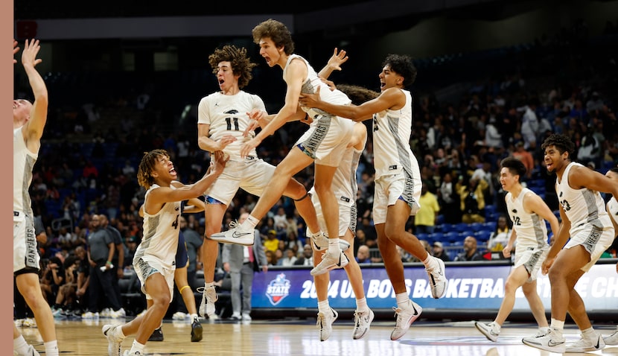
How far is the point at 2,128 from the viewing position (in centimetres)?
474

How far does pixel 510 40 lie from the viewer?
2952cm

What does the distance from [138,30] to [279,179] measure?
23907 millimetres

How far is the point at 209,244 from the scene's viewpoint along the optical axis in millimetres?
8844

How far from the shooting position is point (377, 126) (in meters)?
8.45

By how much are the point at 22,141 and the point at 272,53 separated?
8.45 feet

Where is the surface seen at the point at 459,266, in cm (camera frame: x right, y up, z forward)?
(259, -152, 1423)

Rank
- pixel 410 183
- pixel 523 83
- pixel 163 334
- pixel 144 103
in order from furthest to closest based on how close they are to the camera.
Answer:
pixel 144 103 > pixel 523 83 > pixel 163 334 > pixel 410 183

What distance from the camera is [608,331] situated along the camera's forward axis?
11727 millimetres

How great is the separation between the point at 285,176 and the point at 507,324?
708 centimetres

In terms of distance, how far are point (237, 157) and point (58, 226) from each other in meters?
17.5

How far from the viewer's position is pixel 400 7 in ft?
94.0

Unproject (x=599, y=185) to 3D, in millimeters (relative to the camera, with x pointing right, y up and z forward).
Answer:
(2999, -81, 8492)

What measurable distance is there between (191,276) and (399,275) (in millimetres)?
8128

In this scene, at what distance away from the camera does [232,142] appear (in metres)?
8.81

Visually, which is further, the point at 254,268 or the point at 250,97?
the point at 254,268

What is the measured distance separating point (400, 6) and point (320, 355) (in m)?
21.8

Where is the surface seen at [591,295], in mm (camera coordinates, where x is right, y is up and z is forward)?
(4374, -1815, 12742)

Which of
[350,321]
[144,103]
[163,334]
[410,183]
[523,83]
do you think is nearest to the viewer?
[410,183]

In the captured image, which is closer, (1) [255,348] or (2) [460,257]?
(1) [255,348]

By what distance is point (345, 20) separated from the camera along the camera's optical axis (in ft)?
98.6

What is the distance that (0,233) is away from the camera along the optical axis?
4.77m

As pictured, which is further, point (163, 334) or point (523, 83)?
point (523, 83)
